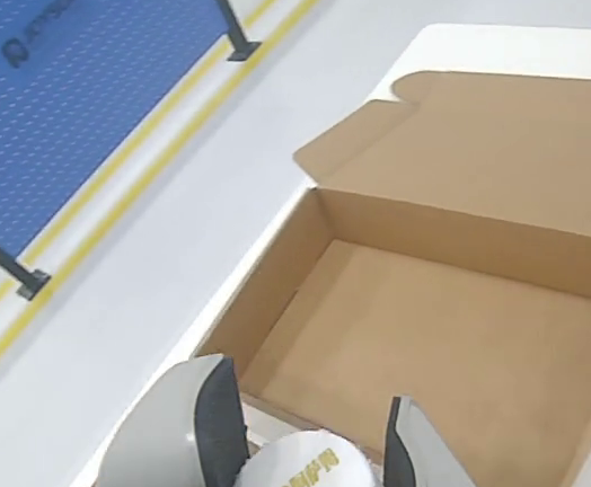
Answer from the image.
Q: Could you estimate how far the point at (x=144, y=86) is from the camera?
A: 2.60 metres
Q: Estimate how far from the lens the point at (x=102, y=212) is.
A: 2.45 metres
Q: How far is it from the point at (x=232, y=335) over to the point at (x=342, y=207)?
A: 0.16 metres
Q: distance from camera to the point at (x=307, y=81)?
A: 2.46 metres
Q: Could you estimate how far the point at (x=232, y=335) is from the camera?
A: 0.50 metres
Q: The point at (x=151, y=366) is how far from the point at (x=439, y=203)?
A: 1.45 metres
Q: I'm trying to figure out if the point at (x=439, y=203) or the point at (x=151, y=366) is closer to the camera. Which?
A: The point at (x=439, y=203)
